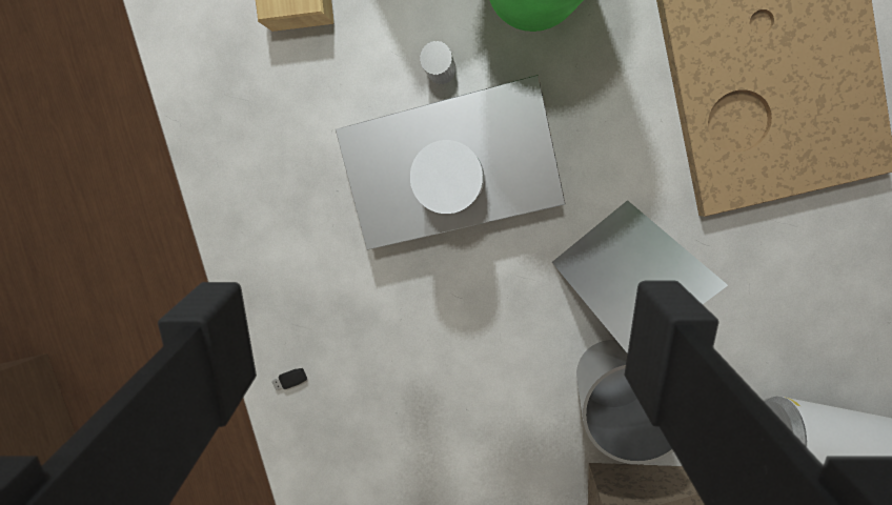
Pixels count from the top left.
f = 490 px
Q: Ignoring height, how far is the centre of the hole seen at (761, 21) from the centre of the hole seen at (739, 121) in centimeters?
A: 6 centimeters.
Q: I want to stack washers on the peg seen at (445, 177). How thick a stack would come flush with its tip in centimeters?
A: 4 centimeters.
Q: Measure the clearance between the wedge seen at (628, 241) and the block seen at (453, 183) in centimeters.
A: 3 centimeters.
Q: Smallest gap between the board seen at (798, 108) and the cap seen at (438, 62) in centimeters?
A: 13 centimeters.
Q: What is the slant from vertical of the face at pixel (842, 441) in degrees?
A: 54 degrees.
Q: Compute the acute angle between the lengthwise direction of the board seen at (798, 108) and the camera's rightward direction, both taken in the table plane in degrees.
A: 75 degrees.
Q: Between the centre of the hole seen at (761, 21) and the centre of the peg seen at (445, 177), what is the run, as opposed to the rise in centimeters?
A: 21 centimeters.
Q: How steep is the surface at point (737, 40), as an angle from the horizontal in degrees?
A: 0 degrees.
